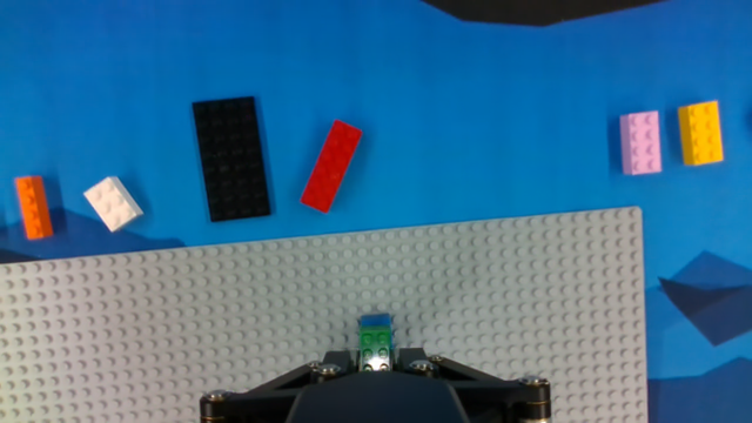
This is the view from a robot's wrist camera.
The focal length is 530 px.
> What's the real length of the pink Lego block at [640, 143], longest dimension? Report lengths in cm.
around 3.3cm
> Quick question, how long is the long red Lego block at [331, 167]? Report lengths in cm.
around 4.7cm
> Length of the yellow Lego block at [699, 133] (longest side)? Report lengths in cm.
around 3.2cm
> From this photo, how wide is the white Lego block at [114, 202]? Report lengths in cm.
around 1.9cm
